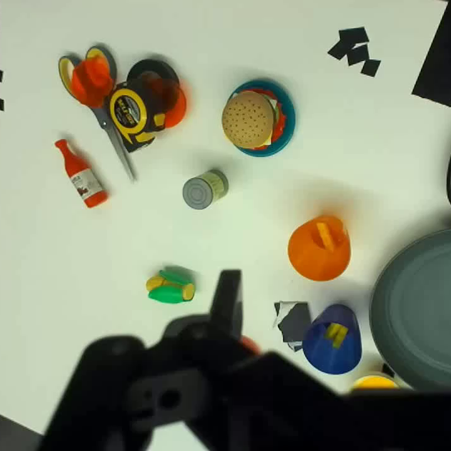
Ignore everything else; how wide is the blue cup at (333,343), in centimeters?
7.9

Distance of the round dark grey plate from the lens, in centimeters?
63.9

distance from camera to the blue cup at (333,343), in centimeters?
64.2

